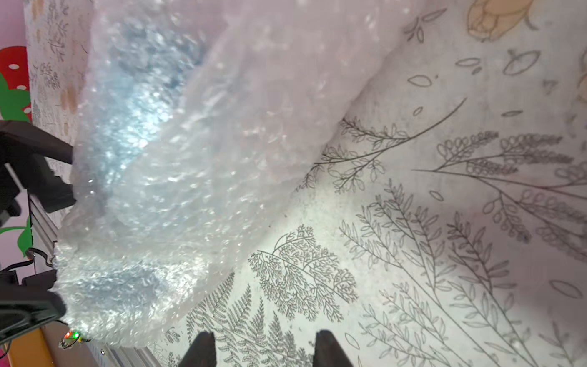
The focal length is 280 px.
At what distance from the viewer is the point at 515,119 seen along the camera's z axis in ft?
0.358

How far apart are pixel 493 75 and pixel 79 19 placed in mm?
425

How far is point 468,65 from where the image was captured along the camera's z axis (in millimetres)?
115

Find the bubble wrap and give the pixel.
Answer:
(213, 184)

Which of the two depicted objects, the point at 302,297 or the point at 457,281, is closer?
the point at 457,281

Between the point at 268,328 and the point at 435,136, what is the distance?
0.148m

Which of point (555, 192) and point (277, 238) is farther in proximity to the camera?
point (277, 238)

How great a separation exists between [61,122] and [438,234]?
51.9 centimetres

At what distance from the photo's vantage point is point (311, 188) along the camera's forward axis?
158mm

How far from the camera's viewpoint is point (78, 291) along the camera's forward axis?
14.8 cm

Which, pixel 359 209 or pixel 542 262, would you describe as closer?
pixel 542 262

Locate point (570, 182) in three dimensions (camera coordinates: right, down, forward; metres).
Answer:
(0.090, 0.000, 0.103)

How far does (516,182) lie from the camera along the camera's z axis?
0.363 ft

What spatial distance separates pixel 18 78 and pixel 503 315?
812 mm

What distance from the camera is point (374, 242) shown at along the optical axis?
0.464ft

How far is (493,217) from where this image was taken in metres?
0.115

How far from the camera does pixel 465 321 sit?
0.123 metres

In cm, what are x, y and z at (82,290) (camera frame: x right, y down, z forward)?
(-12.3, 5.8, 14.8)
